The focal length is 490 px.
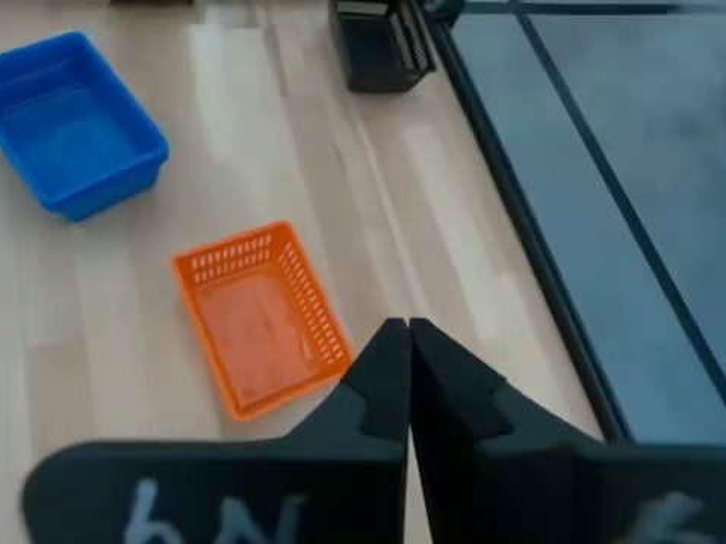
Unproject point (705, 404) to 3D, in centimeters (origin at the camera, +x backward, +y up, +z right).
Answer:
(-172.5, -46.8, 120.9)

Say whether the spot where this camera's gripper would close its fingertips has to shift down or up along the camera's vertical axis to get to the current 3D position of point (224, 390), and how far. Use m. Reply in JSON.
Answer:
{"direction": "down", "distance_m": 0.077}

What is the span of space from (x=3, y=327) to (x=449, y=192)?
481 mm

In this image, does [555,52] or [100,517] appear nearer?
[100,517]

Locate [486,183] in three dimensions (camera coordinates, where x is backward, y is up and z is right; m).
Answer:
(-0.617, 0.112, 0.156)

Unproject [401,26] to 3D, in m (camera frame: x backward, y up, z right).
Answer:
(-0.669, 0.341, 0.053)

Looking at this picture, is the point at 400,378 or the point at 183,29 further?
the point at 183,29

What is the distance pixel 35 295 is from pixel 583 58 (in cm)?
257.5

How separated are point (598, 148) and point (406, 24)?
173.2cm

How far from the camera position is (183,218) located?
0.491 metres

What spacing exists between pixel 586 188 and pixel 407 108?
62.87 inches

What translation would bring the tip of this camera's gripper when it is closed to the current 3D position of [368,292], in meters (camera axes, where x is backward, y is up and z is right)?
(-0.397, -0.003, -0.003)

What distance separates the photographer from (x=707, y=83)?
2.534 meters

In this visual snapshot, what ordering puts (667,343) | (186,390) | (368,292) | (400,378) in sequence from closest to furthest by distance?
(400,378) < (186,390) < (368,292) < (667,343)

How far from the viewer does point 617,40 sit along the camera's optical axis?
97.96 inches

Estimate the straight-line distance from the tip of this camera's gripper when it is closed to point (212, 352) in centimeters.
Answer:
31.8

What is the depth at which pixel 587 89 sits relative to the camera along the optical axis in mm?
2249

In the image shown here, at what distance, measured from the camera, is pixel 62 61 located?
0.473 m

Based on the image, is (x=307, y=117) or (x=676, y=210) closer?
(x=307, y=117)

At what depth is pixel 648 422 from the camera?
1625 millimetres

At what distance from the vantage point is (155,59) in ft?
1.842

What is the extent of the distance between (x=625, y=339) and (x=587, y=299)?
18.8 centimetres

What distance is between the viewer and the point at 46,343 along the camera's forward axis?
1.356ft

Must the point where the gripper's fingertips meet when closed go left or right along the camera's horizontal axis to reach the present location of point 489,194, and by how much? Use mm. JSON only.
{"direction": "right", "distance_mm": 150}

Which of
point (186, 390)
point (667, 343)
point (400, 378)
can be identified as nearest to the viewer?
point (400, 378)

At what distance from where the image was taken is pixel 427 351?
0.296 feet

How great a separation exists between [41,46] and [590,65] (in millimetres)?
2474
